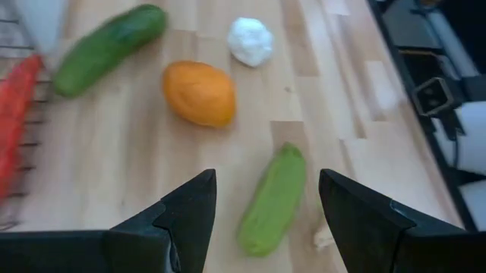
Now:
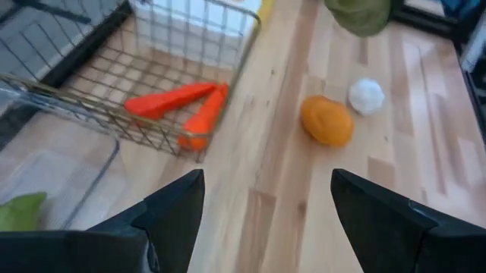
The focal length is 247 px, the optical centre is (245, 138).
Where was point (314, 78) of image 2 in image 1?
[180, 33]
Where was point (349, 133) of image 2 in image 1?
[230, 105]
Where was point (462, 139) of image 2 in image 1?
[370, 61]
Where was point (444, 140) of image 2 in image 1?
[352, 69]
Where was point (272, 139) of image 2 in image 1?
[135, 144]
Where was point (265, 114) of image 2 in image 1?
[116, 109]
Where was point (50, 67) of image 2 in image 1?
out of view
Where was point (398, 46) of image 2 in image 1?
out of view
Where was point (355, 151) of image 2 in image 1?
[252, 120]
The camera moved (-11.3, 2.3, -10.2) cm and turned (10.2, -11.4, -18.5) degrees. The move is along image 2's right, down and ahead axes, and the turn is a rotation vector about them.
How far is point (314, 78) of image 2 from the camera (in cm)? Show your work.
Same point in image 1: (180, 33)
Lens distortion: small
Without the rotation = (180, 33) rotated by (-10.2, 11.4, 18.5) degrees = (259, 76)
Disparity in x = 259 - 314 = -55 px
Pixels from centre = 259 - 245 = 14 px
Depth = (focal length * move right - pixels from centre * move ahead) / disparity = (247 * (-11.3) - 14 * (-10.2)) / (-55) = (-2791.1 - (-142.8)) / (-55) = -2648.3 / (-55) = 48.2 cm
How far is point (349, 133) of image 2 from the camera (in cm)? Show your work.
Same point in image 1: (230, 105)
Lens distortion: small
Without the rotation = (230, 105) rotated by (-10.2, 11.4, 18.5) degrees = (283, 153)
Disparity in x = 283 - 349 = -66 px
Pixels from centre = 283 - 245 = 38 px
Depth = (focal length * move right - pixels from centre * move ahead) / disparity = (247 * (-11.3) - 38 * (-10.2)) / (-66) = (-2791.1 - (-387.6)) / (-66) = -2403.5 / (-66) = 36.4 cm
